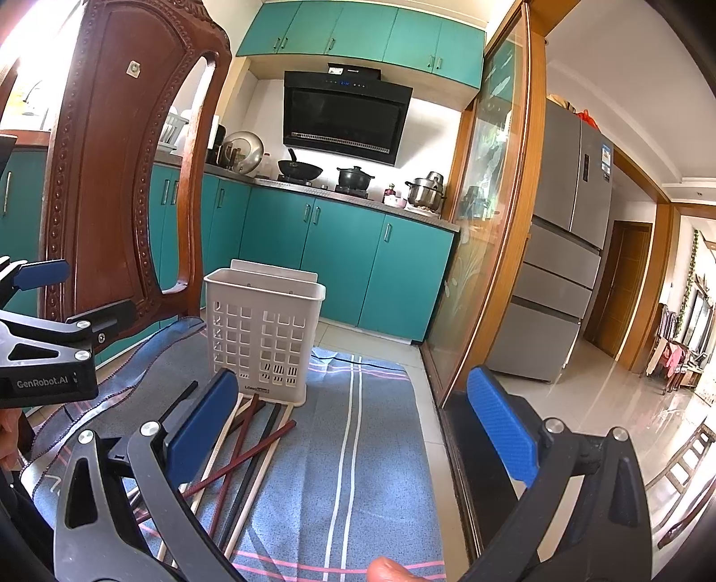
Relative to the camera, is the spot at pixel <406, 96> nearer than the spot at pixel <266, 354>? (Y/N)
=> N.
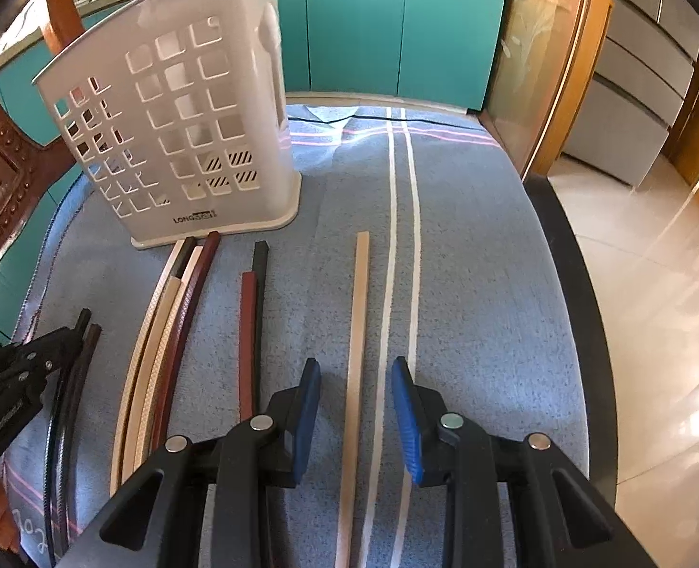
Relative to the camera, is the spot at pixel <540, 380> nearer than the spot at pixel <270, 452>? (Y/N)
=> N.
